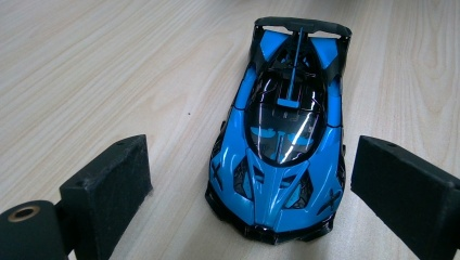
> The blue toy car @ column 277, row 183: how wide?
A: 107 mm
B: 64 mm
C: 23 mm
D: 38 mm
B
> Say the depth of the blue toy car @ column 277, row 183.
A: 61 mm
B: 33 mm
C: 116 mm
C
